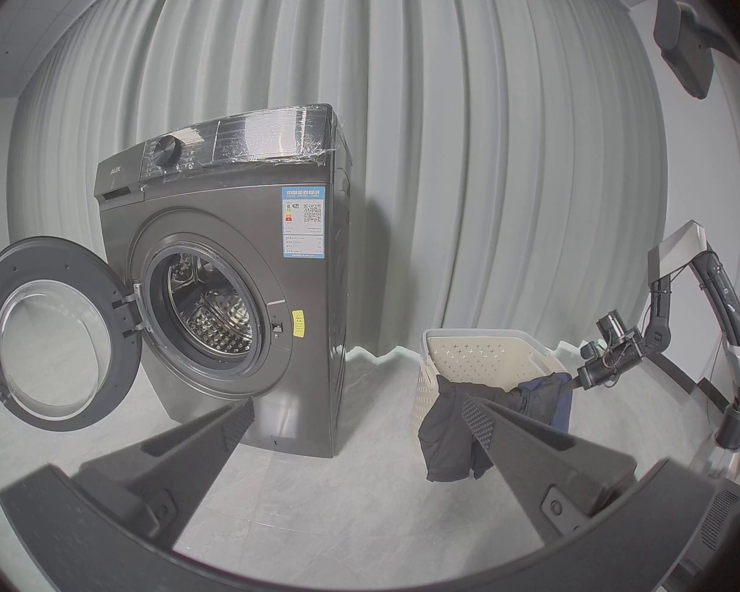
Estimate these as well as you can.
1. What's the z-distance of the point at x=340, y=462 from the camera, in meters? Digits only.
0.580
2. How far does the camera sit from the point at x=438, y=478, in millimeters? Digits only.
439
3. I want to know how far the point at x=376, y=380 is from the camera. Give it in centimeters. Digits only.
93.5
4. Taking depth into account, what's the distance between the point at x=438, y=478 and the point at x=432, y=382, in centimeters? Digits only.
24.1
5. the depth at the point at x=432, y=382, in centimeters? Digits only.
49.6
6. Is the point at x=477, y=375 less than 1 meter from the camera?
Yep.
